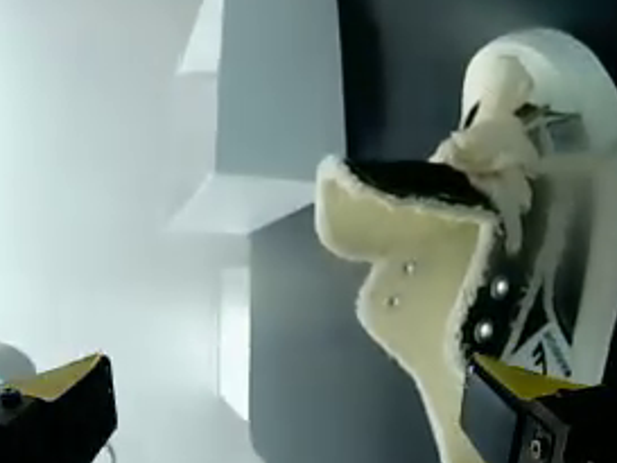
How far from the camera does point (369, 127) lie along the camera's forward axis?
1.483 feet

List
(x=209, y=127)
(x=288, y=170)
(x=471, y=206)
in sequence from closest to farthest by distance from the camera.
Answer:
(x=471, y=206) < (x=288, y=170) < (x=209, y=127)

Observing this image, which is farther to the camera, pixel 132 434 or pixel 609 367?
pixel 132 434

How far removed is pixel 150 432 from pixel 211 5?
1539mm

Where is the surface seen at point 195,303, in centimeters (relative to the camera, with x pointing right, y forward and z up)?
(-40.5, 167.7, -26.3)

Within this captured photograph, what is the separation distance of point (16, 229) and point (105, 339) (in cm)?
50.2

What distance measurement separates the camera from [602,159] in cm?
18.0

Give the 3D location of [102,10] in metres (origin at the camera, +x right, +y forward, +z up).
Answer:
(-0.795, 1.580, 0.848)

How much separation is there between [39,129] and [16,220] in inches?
13.17

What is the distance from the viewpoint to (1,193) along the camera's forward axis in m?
1.43

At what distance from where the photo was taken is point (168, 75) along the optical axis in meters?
1.67

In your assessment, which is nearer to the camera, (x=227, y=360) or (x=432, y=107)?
(x=432, y=107)

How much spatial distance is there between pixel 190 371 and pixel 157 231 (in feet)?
1.73

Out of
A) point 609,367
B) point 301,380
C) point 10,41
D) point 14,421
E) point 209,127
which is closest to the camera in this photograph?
point 14,421

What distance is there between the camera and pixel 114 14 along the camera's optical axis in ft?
5.24

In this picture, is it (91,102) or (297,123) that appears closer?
(297,123)

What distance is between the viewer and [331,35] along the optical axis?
51.5 centimetres

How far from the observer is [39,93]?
1.49m

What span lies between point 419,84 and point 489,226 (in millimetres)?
228

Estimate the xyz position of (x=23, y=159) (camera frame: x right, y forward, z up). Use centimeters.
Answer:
(-100.9, 146.6, 24.3)

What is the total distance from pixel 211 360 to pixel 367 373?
136.1 centimetres

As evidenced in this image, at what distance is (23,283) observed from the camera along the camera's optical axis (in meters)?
1.46

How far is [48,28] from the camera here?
1498mm
